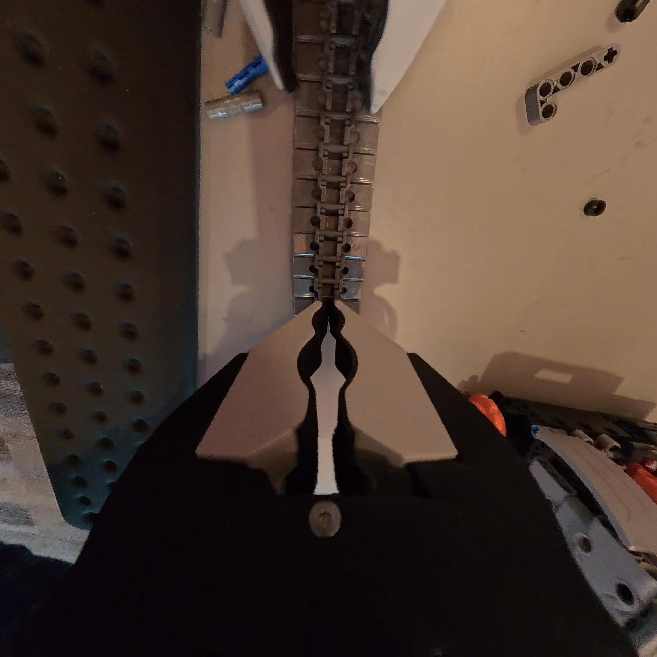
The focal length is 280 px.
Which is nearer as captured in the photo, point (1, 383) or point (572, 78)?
point (572, 78)

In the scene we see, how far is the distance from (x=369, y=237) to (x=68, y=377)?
187 millimetres

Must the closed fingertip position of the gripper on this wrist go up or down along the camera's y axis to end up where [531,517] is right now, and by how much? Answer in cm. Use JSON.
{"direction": "down", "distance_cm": 5.2}

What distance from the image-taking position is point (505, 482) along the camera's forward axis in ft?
0.19

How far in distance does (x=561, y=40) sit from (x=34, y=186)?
0.23 m

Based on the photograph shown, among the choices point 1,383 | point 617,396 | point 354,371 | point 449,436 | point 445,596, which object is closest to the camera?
point 445,596

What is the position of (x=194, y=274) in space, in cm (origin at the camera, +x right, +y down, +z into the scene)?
(-7.2, -2.9, 14.9)

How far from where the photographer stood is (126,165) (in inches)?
4.51

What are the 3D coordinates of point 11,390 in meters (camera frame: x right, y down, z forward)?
(-1.308, 0.255, 1.137)

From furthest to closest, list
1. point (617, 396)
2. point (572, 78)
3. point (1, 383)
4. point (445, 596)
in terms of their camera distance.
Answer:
point (1, 383) → point (617, 396) → point (572, 78) → point (445, 596)

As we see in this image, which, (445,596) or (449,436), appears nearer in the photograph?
(445,596)

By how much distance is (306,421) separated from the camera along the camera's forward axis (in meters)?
0.07

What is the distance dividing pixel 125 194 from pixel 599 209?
0.732 feet

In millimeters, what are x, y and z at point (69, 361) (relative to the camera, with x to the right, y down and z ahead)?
(-144, 18, 153)

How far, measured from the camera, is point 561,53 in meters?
0.12

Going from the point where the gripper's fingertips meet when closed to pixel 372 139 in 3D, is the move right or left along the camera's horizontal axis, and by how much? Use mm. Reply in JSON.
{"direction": "right", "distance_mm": 20}

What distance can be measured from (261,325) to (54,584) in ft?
0.72

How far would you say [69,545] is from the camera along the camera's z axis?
1.57 metres

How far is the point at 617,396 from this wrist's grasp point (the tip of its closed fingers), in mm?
210

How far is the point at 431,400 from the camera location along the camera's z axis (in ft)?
0.26

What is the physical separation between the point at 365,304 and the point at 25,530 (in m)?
2.45

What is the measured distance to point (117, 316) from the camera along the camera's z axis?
0.14 metres

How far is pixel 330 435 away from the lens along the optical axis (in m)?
0.20

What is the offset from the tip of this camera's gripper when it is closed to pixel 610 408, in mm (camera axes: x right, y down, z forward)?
(197, 71, 41)

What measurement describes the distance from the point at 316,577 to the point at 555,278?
0.606 feet

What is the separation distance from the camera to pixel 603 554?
10.5cm

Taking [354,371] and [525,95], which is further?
[525,95]
